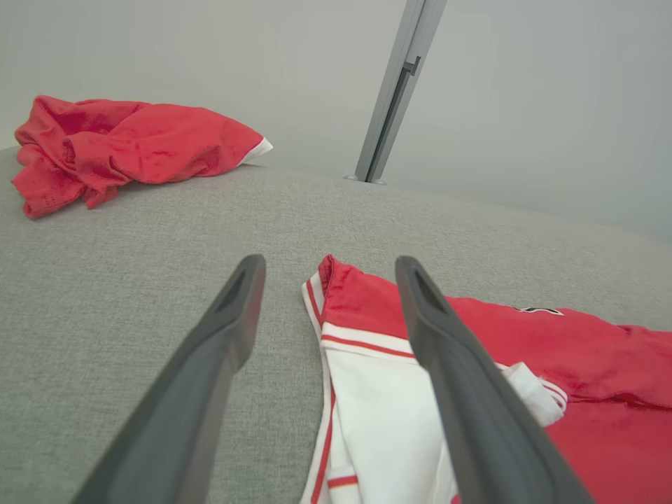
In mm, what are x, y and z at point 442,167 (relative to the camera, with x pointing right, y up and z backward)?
(246, 196, -786)

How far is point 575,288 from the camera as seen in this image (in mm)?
360

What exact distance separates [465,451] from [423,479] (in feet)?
0.463

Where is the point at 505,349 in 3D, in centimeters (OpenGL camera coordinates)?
(12.3, -7.1, -24.8)

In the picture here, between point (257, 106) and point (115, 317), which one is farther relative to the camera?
point (257, 106)

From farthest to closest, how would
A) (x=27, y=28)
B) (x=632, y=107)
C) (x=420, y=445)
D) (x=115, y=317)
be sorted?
(x=632, y=107) → (x=27, y=28) → (x=115, y=317) → (x=420, y=445)

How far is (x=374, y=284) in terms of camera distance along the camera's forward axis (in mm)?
250

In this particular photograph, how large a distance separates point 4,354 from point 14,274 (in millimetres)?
68

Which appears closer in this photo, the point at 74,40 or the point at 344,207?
the point at 344,207

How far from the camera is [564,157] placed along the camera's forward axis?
784 millimetres

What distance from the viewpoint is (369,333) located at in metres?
0.232

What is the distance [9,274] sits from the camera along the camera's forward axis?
0.757ft

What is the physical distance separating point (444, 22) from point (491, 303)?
1.811 ft

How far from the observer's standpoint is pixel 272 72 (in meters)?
0.632

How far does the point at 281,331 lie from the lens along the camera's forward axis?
0.238 meters

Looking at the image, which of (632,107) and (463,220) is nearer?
(463,220)

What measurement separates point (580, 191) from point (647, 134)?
0.184 m

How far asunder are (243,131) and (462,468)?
0.437m

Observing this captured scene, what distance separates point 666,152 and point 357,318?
1.007 m

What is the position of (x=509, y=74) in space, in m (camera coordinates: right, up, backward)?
(0.348, 0.355, -0.661)

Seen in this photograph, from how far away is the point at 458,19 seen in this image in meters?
0.597

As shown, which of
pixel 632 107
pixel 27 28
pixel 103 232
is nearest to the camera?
pixel 103 232

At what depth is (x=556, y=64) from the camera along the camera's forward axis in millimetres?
654
